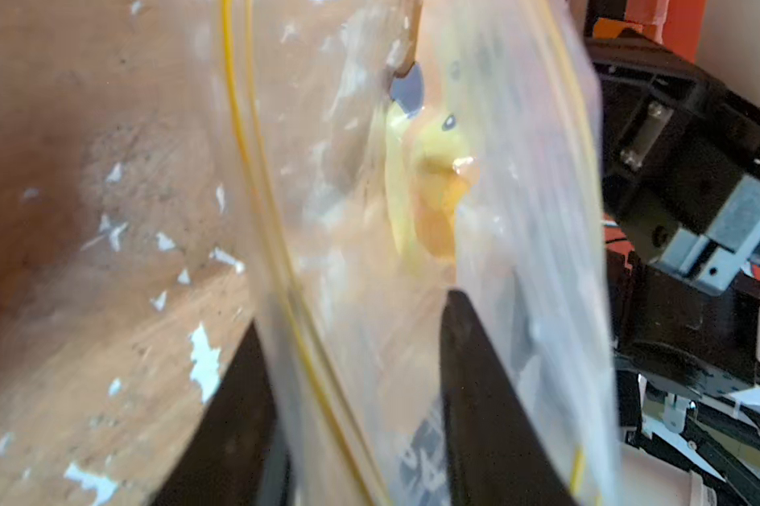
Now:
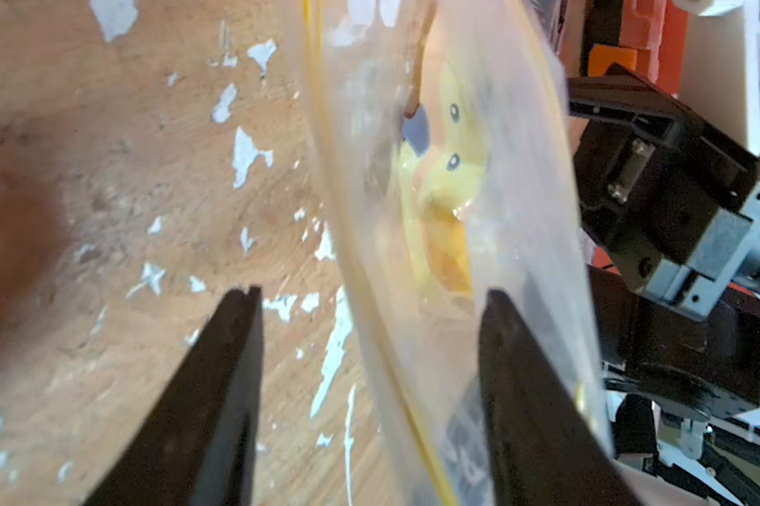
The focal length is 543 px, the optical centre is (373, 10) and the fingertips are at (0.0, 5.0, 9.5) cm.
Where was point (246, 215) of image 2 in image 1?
[222, 169]
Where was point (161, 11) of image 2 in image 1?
out of view
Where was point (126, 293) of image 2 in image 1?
[80, 247]
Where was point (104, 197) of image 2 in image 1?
[51, 137]
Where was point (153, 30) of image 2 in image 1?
out of view
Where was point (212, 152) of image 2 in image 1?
[183, 96]
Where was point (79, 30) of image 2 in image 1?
out of view
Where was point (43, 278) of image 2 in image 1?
out of view
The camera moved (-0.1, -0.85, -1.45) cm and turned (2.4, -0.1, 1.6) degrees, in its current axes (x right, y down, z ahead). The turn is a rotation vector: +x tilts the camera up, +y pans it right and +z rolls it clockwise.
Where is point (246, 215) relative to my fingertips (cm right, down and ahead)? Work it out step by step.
Same point in image 1: (222, 169)
Lens distortion: small
Without the rotation = (222, 169) rotated by (-2.4, 0.1, -1.6) degrees = (226, 198)
Parallax in x = 226 - 246 = -20 px
Pixels from centre = 226 - 373 = -147 px
Depth = (focal length * move right - pixels from centre * move ahead) / parallax = (543 * (-0.1) - (-147) * (-1.45)) / (-20) = (-54.3 - 213.15) / (-20) = -267.45 / (-20) = 13.4 cm
Right of the camera ≈ -3.1 cm
Down from the camera ≈ 4.7 cm
Offset = (right, down, depth) - fingertips = (-3.1, 4.7, 13.4) - (0.0, 5.0, 9.5) = (-3.1, -0.3, 3.9) cm
If I closed now, would that point be between the fingertips? no
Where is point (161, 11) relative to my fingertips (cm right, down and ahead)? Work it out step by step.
Same point in image 1: out of view, so can't triangulate
Depth by eye ≈ 10.7 cm
Right of the camera = (x - centre x) * depth / focal length = (161 - 373) * 10.7 / 543 = -4.2 cm
Down from the camera = (y - centre y) * depth / focal length = (11 - 10) * 10.7 / 543 = 0.0 cm
Offset = (right, down, depth) - fingertips = (-4.2, 0.0, 10.7) - (0.0, 5.0, 9.5) = (-4.2, -5.0, 1.2) cm
If I closed now, would that point be between the fingertips? no
